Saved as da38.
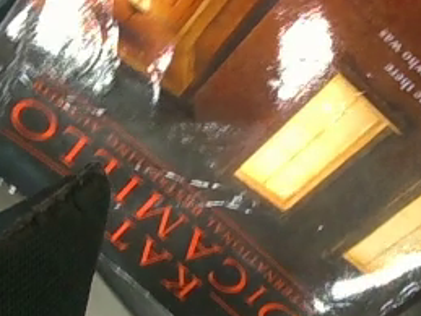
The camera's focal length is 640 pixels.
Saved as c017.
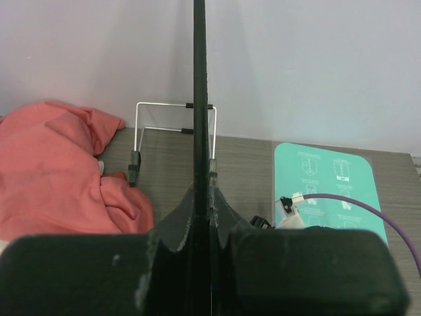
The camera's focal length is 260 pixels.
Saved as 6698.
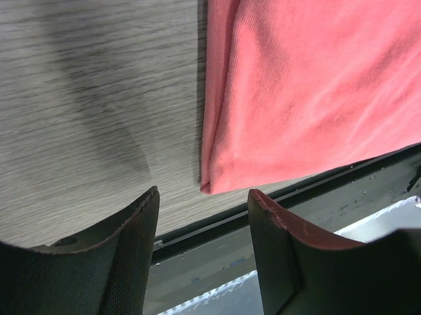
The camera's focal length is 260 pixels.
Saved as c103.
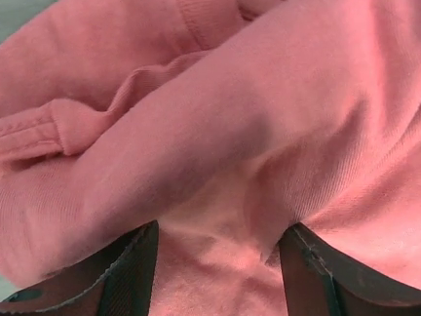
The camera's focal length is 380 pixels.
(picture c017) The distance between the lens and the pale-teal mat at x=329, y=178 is 593 millimeters.
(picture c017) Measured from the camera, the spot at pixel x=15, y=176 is 404 millimeters away.
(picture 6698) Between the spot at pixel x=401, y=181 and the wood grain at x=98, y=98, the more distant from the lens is the spot at pixel x=401, y=181.
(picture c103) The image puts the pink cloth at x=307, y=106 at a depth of 114 millimeters.
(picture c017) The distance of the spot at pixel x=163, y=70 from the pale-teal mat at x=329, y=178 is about 432 millimeters.
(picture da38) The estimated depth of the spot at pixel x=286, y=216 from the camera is 169 millimeters.
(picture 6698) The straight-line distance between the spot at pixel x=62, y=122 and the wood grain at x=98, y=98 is 19 millimeters.
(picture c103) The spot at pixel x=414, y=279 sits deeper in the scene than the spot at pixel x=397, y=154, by 34 millimeters.
